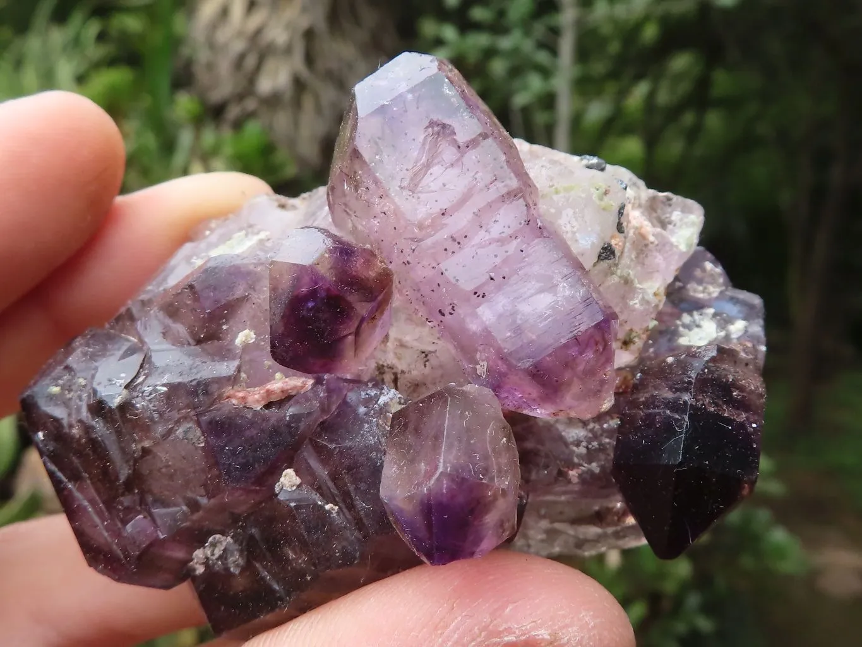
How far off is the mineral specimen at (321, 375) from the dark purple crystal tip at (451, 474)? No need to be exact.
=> 23 mm
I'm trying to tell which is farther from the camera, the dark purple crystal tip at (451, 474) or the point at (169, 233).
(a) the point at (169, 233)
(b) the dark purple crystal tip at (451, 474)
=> a
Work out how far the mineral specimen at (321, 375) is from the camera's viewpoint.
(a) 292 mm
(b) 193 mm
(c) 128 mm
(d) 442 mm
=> c
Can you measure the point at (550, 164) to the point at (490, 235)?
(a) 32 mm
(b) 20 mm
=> b
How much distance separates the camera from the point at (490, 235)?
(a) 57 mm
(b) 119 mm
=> b
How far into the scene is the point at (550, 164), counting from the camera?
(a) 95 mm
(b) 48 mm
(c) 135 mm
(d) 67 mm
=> c
